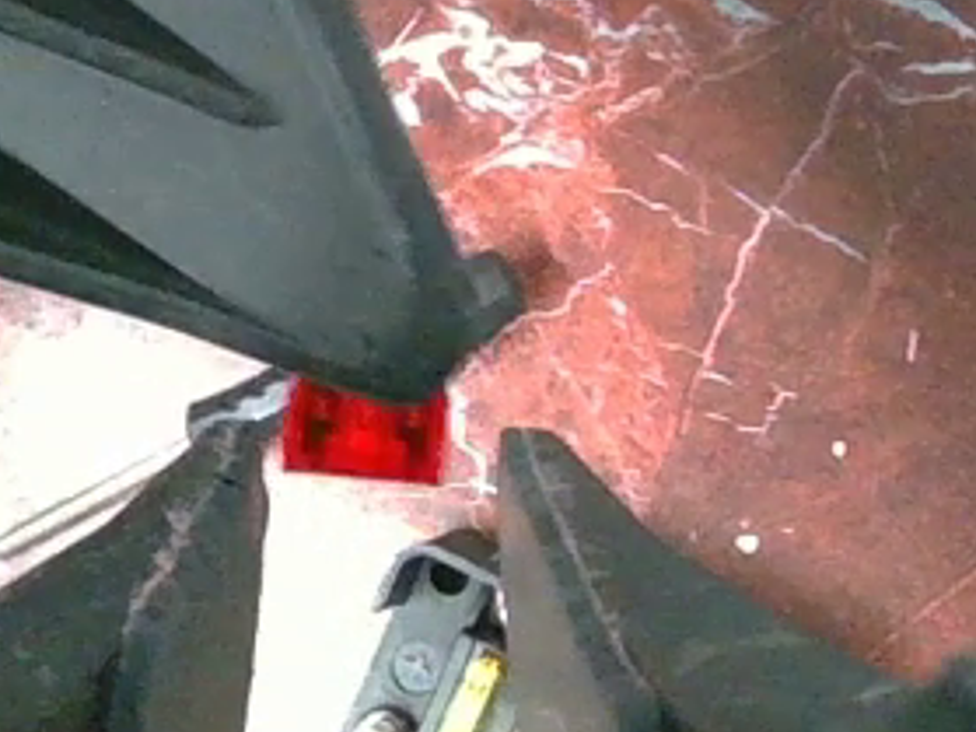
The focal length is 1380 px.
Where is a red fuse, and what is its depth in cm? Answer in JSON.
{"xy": [337, 432], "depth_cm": 15.2}
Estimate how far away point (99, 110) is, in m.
0.135
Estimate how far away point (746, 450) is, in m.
0.263
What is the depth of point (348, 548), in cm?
28.4
